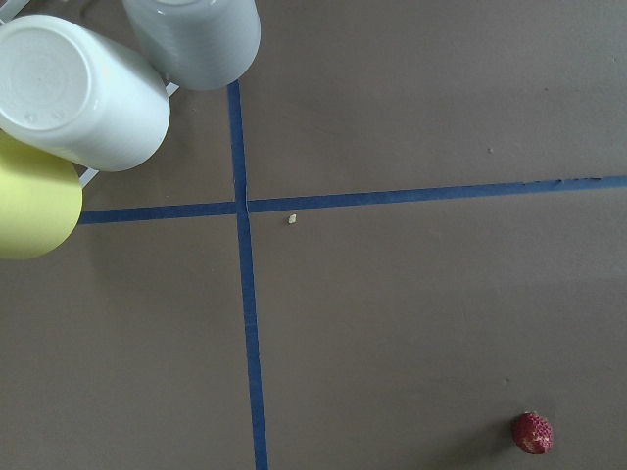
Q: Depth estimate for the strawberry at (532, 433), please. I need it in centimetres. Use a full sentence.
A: The distance between the lens and the strawberry at (532, 433) is 34.9 cm.
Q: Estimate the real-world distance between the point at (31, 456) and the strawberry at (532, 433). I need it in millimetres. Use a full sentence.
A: The direct distance between the point at (31, 456) and the strawberry at (532, 433) works out to 383 mm.
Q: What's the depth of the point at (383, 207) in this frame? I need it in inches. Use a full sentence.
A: The distance from the camera to the point at (383, 207) is 14.4 in.
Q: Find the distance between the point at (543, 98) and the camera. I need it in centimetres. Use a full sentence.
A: In camera coordinates, the point at (543, 98) has a depth of 37.7 cm.
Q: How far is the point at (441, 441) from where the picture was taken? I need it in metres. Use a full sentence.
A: The range from the camera to the point at (441, 441) is 0.371 m.
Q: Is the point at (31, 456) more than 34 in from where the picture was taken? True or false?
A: false
